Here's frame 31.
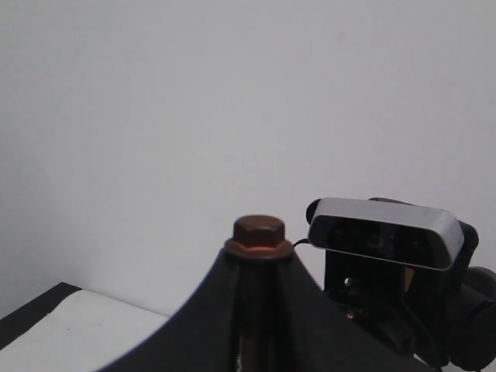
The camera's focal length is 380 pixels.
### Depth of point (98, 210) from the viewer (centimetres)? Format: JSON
{"estimate_cm": 67.4}

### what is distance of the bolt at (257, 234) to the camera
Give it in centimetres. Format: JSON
{"estimate_cm": 10.9}

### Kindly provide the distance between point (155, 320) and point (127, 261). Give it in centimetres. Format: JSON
{"estimate_cm": 11.9}

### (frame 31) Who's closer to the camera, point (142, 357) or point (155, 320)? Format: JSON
{"estimate": "point (142, 357)"}

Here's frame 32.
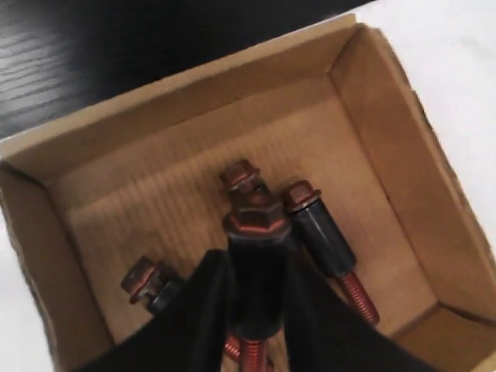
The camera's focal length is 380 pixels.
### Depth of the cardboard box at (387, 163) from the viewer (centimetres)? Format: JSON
{"estimate_cm": 18.5}

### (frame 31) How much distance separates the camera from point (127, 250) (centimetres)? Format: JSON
{"estimate_cm": 68.1}

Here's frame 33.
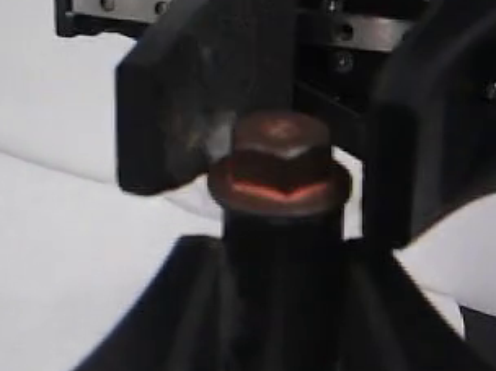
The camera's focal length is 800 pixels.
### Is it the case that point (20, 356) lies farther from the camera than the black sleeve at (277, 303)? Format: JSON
{"estimate": true}

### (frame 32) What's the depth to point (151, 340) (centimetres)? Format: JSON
{"estimate_cm": 6.9}

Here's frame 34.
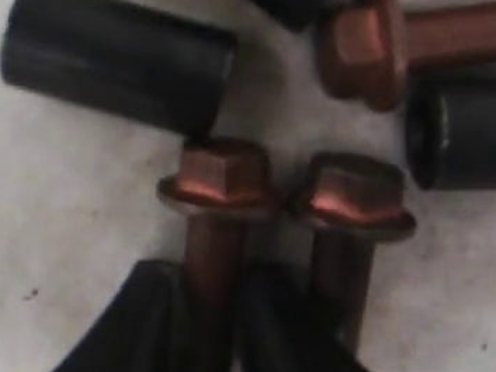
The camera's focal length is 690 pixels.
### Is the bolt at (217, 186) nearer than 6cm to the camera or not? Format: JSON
{"estimate": false}

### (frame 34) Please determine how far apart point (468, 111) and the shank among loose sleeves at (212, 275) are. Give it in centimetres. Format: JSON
{"estimate_cm": 4.6}

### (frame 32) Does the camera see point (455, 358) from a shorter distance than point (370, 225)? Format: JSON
{"estimate": true}

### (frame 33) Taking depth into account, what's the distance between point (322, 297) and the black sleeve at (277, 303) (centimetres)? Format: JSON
{"estimate_cm": 0.6}

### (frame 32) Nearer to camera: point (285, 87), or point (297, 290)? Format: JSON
{"estimate": "point (297, 290)"}

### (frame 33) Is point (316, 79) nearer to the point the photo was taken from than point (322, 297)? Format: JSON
{"estimate": false}

